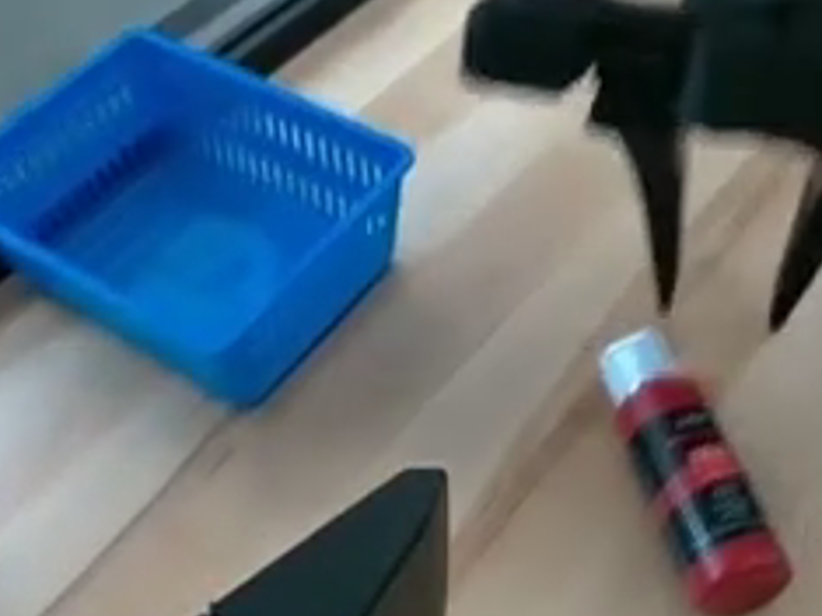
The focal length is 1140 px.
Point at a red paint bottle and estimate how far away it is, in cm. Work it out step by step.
Location: (711, 516)
Edge pixels: (619, 340), (752, 606)
Span in the image = sqrt((752 - 619)^2 + (606 - 340)^2) = 297 px
Real span: about 10.1 cm
Distance from the camera = focal length * real span / span in the image = 1140 * 10.1 / 297 = 38.8 cm
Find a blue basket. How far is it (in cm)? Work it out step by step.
Location: (180, 197)
Edge pixels: (36, 100), (357, 299)
Span in the image = sqrt((357 - 36)^2 + (299 - 100)^2) = 378 px
Real span: about 15.4 cm
Distance from the camera = focal length * real span / span in the image = 1140 * 15.4 / 378 = 46.4 cm
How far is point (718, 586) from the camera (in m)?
0.347
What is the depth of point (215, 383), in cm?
40.5
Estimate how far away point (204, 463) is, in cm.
40.8
